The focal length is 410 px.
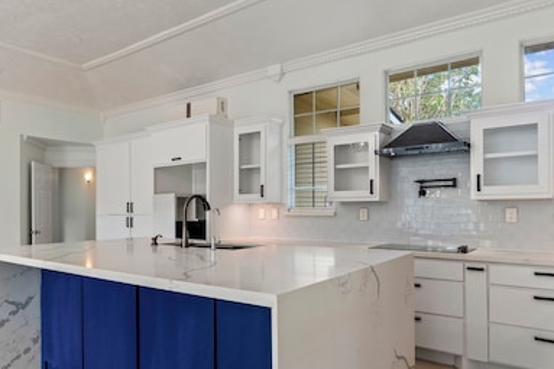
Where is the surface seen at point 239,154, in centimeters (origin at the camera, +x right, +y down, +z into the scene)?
(-47, -35, 490)

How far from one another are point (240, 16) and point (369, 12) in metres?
1.23

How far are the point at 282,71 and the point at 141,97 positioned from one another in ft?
7.73

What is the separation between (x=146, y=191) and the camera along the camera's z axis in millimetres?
5362

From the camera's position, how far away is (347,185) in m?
4.15

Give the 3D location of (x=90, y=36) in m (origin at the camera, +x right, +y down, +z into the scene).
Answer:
(-2.14, -1.68, 4.61)

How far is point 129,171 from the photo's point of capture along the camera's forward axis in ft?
18.3

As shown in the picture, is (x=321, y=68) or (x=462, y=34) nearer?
(x=462, y=34)

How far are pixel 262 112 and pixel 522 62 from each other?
2524mm

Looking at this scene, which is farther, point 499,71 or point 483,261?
point 499,71

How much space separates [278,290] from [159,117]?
5.14m

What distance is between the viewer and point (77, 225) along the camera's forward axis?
689 centimetres

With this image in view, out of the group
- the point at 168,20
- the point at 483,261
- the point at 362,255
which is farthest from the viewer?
the point at 168,20

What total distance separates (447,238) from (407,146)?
895 mm

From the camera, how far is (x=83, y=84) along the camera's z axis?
5795mm

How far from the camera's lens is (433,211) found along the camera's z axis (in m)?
3.86

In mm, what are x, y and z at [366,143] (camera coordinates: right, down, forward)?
(810, -365, 3976)

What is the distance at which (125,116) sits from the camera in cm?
633

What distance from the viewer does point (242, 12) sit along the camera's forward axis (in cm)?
415

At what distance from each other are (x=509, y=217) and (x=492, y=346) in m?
1.06

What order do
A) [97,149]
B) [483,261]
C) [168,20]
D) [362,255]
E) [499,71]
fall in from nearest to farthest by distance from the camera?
[362,255]
[483,261]
[499,71]
[168,20]
[97,149]

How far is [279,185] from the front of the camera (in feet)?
15.4

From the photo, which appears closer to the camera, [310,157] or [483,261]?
[483,261]
